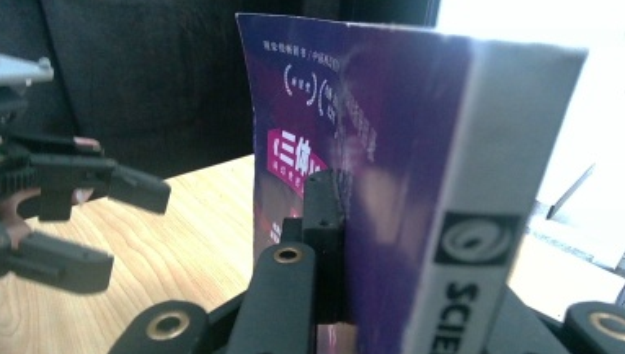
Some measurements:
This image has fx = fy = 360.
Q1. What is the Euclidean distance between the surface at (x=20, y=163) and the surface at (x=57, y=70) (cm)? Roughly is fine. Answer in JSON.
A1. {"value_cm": 97}

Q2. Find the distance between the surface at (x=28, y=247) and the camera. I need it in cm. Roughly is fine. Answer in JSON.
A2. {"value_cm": 16}

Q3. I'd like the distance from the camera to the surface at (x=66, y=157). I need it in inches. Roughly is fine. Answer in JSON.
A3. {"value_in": 9}

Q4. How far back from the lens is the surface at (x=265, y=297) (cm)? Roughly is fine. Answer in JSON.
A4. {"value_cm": 6}

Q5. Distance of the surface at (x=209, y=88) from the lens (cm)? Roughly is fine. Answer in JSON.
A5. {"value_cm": 127}

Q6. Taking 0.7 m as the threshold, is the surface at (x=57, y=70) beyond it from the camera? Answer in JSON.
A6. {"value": true}

